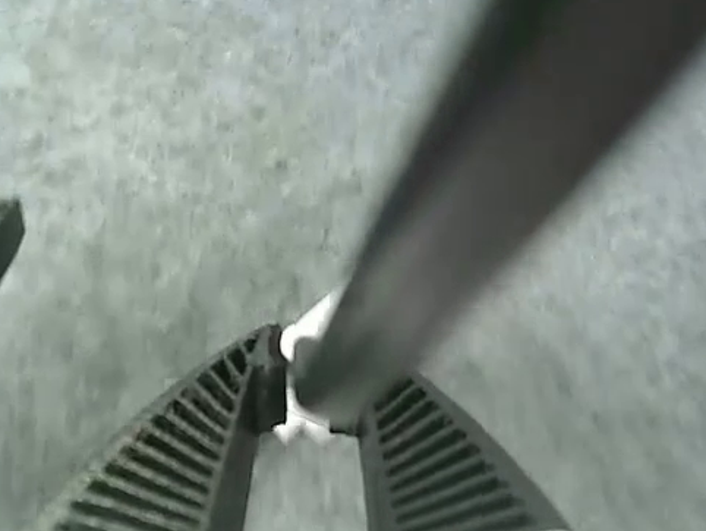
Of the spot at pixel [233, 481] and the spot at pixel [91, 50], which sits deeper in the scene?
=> That's the spot at pixel [91, 50].
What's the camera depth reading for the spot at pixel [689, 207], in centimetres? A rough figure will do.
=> Its depth is about 25 centimetres.
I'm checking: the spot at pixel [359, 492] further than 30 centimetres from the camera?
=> no
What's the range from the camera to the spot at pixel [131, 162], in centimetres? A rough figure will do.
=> 25 centimetres, roughly.
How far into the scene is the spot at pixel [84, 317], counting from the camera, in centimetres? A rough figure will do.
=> Depth: 23 centimetres.
